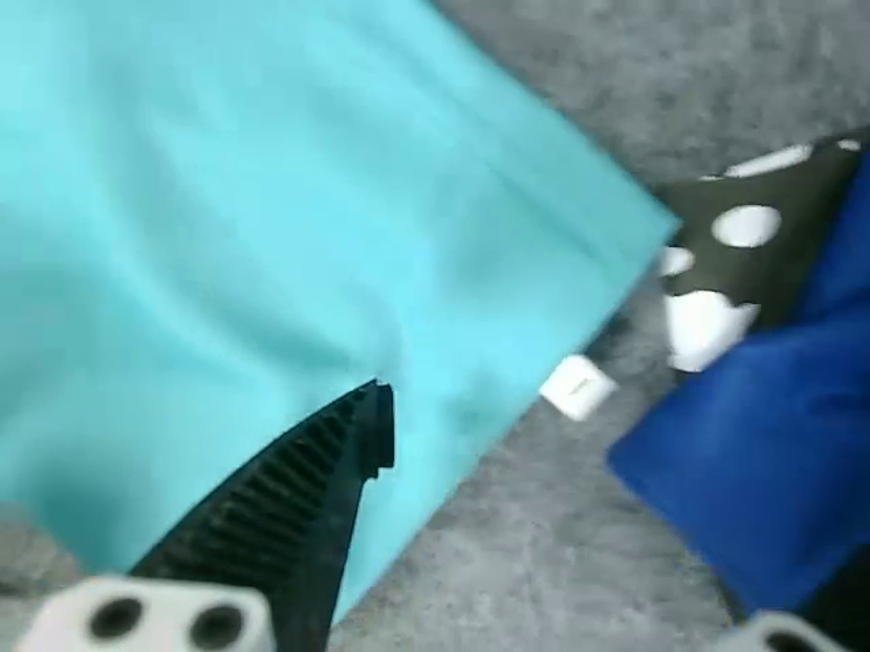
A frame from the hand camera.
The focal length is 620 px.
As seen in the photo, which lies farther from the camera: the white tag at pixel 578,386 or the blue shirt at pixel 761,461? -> Probably the white tag.
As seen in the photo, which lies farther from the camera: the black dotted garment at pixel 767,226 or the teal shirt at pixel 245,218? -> Probably the teal shirt.
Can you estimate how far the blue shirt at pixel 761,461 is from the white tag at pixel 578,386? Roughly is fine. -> Around 5 centimetres.
